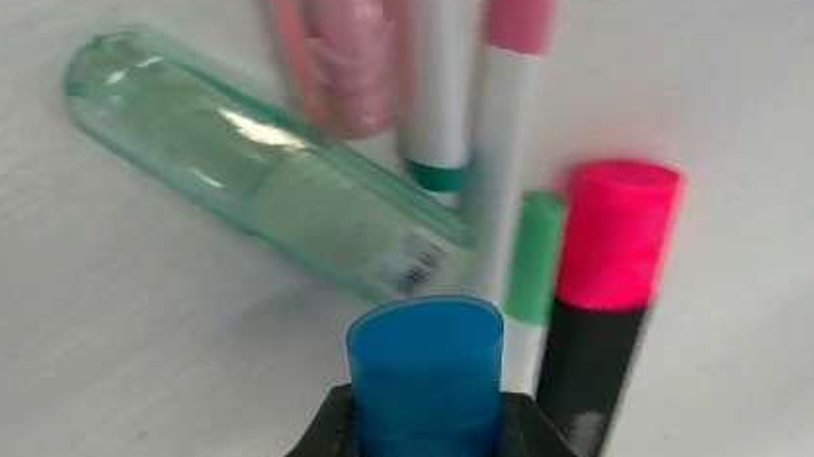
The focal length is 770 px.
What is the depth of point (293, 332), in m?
0.174
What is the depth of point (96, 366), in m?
0.162
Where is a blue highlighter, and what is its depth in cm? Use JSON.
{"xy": [426, 356], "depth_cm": 12.3}
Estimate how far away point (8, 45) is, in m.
0.127
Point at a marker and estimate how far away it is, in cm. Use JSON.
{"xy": [621, 200], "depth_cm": 17.0}
